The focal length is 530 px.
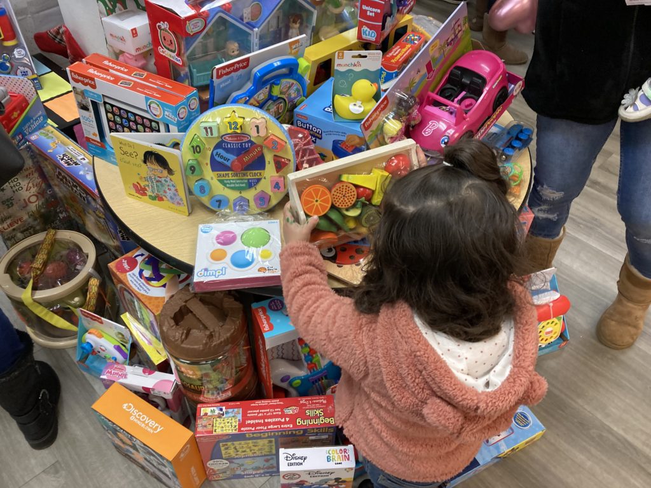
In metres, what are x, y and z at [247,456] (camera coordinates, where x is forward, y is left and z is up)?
(1.33, 0.19, -0.53)

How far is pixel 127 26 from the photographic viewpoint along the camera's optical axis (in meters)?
1.24

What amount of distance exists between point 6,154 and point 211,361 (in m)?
0.62

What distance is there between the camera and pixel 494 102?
4.36ft

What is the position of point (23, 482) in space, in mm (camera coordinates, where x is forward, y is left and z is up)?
(1382, 783, -619)

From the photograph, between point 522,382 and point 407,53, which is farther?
point 407,53

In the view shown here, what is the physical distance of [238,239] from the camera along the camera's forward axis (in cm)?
110

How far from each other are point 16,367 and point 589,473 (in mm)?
1536

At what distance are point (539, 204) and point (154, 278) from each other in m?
1.06

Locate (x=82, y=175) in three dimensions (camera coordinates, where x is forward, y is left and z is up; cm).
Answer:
(154, 70, 20)

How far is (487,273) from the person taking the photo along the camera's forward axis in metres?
0.74

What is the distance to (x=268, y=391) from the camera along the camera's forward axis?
141 centimetres

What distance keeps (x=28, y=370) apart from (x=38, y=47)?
131cm

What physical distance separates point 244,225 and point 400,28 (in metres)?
0.81

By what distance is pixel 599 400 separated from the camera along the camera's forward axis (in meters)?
1.61

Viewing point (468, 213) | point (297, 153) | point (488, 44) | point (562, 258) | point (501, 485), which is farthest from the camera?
point (488, 44)

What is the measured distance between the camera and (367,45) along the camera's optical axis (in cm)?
147

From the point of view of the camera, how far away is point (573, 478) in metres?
1.45

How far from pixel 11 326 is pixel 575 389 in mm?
1594

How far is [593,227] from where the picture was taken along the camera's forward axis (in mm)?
2107

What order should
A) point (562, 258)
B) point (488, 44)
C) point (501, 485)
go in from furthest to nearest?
1. point (488, 44)
2. point (562, 258)
3. point (501, 485)

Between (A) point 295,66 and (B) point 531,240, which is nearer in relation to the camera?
(A) point 295,66

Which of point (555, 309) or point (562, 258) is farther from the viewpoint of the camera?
point (562, 258)
